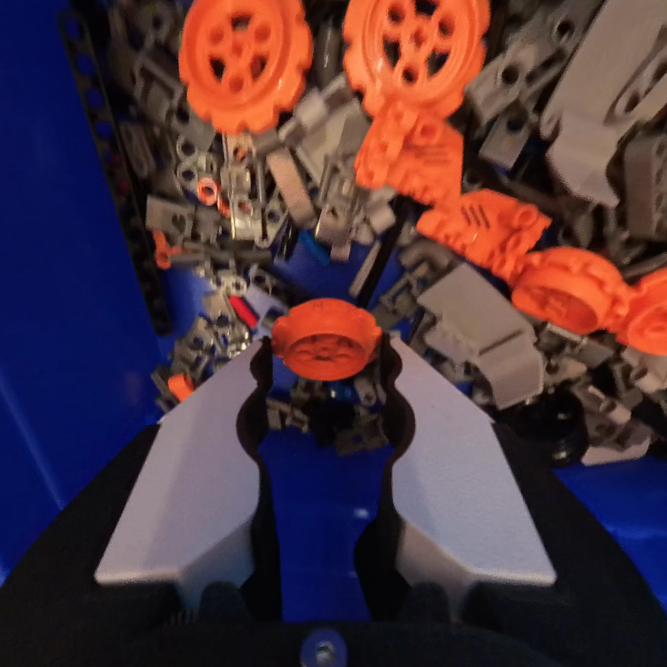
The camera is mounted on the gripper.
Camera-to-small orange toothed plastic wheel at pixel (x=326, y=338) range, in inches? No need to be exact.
approximately 6 in
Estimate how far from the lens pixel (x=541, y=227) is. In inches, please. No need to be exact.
approximately 5 in
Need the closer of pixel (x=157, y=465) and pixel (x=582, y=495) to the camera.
pixel (x=157, y=465)
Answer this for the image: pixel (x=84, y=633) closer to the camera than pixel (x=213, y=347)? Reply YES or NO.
YES
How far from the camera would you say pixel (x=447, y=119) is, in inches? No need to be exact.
approximately 5 in
